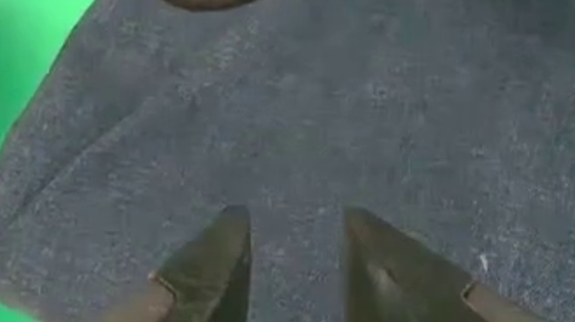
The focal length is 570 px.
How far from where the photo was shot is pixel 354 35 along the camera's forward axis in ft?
0.821

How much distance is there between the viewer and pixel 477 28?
0.246 meters

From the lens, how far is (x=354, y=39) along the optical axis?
0.819 feet

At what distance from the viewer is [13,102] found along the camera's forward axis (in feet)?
0.992

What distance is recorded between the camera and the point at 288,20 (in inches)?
9.95

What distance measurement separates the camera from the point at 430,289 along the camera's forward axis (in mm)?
76

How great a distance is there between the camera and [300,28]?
25.2cm

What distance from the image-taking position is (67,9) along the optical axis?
312mm
